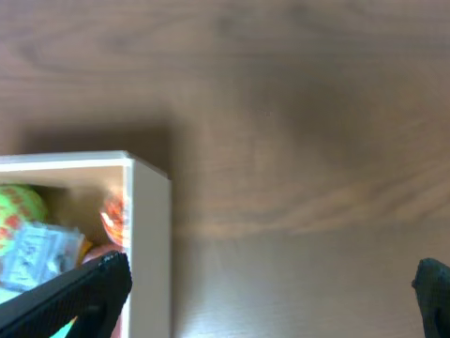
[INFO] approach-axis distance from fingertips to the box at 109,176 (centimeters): 18.6
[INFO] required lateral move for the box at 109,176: left
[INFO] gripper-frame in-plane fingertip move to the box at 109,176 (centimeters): left by 15.4 and down by 5.6
